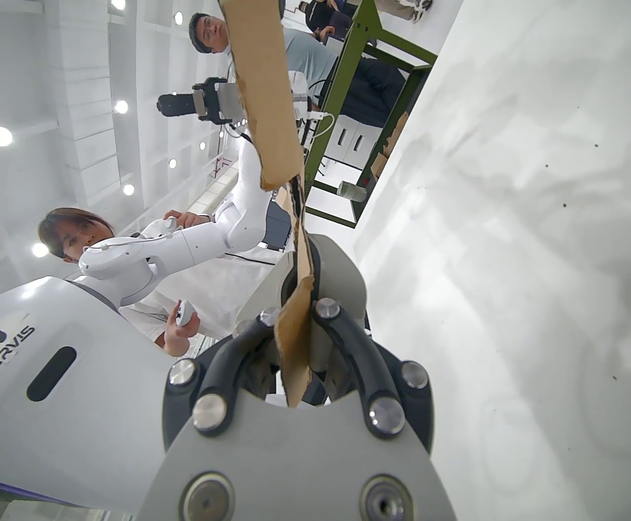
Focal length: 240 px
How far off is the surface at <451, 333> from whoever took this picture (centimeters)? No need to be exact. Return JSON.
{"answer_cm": 26}
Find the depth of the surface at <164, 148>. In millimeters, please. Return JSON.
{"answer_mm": 4711}
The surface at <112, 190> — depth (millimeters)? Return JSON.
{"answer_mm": 3999}
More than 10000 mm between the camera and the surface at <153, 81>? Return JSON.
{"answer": false}
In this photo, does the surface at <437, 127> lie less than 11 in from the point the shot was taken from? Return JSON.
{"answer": false}
